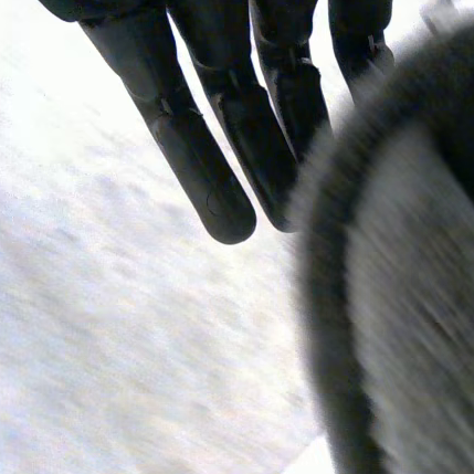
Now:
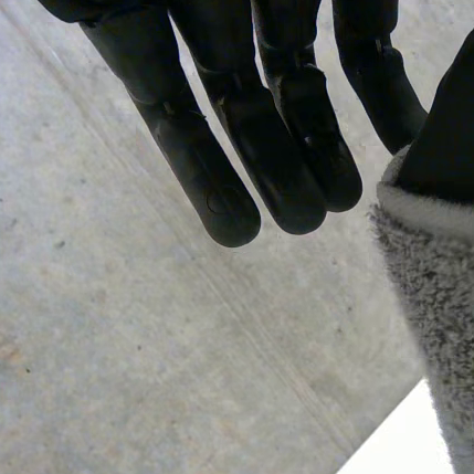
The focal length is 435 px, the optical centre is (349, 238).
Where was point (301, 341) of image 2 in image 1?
[139, 416]
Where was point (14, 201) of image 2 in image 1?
out of view
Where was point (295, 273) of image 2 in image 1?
[145, 328]
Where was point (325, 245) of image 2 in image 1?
[190, 296]
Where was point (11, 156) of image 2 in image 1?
out of view
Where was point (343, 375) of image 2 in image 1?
[191, 459]
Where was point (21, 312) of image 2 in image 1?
out of view
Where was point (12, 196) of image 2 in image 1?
out of view
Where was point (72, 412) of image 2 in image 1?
out of view
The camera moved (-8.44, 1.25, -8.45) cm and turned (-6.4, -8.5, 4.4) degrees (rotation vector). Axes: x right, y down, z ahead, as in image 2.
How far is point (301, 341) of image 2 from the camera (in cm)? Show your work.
Same point in image 1: (139, 416)
Lens distortion: small
Without the rotation = (139, 416) rotated by (6.4, 8.5, -4.4) degrees = (231, 365)
Parallax in x = 231 - 301 = -70 px
Pixels from centre = 231 - 349 = -118 px
Depth = (focal length * move right - pixels from centre * move ahead) / parallax = (435 * (-8.44) - (-118) * (-8.45)) / (-70) = (-3671.4 - 997.1) / (-70) = -4668.5 / (-70) = 66.7 cm
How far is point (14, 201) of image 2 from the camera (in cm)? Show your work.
Same point in image 1: out of view, so can't triangulate
Depth by eye: about 55.8 cm
